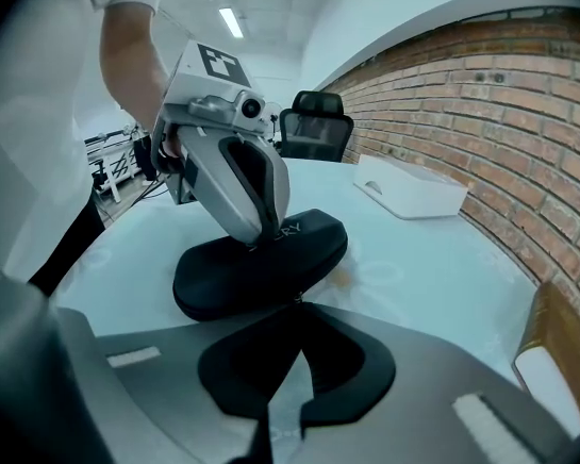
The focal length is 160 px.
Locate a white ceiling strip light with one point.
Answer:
(230, 21)

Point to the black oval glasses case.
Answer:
(263, 263)

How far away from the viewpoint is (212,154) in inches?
3.81

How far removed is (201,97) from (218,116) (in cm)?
2.2

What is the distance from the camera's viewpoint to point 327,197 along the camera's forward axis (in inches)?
12.88

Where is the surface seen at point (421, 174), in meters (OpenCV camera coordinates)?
(0.290, -0.128, 0.276)

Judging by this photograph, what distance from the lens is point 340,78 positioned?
3.917 ft

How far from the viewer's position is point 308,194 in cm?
33.6

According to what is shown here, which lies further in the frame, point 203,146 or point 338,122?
point 338,122

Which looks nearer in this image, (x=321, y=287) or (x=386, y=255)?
(x=321, y=287)

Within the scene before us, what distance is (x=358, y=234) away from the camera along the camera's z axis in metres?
0.225

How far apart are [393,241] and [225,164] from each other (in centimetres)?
23.7

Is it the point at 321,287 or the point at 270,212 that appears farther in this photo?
the point at 321,287

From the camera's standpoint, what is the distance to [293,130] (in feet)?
3.199

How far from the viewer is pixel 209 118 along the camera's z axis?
0.106 metres

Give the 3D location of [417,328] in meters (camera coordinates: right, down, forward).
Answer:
(0.113, 0.090, 0.108)

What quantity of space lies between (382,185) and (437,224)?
151 mm

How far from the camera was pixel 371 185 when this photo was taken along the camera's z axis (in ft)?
1.120
